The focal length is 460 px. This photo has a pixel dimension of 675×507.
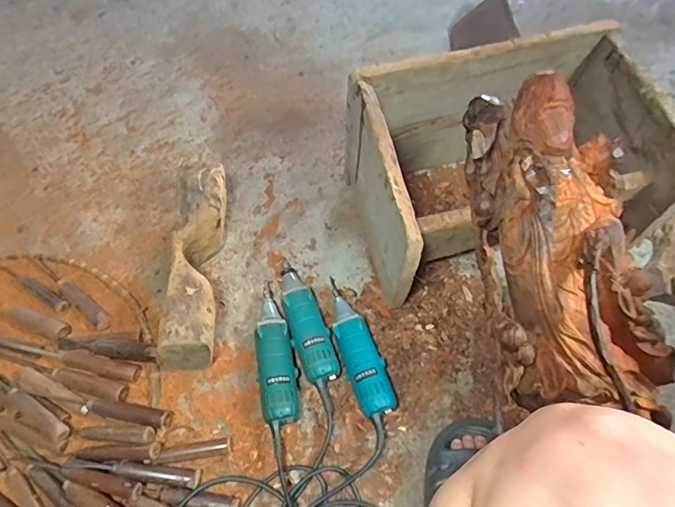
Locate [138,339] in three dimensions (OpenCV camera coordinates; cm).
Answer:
(-30.3, 13.2, 68.8)

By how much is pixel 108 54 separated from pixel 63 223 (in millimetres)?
475

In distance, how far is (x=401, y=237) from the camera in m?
0.59

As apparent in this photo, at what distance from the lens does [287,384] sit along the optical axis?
2.081 ft

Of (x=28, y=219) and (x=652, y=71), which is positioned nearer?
(x=28, y=219)

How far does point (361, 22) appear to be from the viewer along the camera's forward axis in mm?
1176

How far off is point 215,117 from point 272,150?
152mm

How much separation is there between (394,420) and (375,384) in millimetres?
73

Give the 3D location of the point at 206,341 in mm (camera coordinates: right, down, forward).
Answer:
(-178, 121, 618)

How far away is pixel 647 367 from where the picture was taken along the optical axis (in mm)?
487

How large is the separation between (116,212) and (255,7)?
2.175ft

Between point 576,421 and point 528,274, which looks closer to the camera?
point 576,421

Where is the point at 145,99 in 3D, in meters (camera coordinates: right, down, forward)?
(-0.413, -0.327, 1.015)

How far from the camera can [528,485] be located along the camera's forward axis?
212mm

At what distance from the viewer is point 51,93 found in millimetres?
1032

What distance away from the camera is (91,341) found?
0.69 m

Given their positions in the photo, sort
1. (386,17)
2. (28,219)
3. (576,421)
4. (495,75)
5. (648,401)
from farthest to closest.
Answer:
(386,17) → (28,219) → (495,75) → (648,401) → (576,421)

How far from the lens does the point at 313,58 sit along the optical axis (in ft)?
3.63

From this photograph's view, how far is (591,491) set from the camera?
190mm

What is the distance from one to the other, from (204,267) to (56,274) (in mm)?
239

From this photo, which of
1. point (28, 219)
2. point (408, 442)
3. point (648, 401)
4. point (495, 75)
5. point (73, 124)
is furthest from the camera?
point (73, 124)

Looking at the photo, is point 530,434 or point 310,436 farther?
point 310,436

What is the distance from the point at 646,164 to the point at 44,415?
3.075 ft
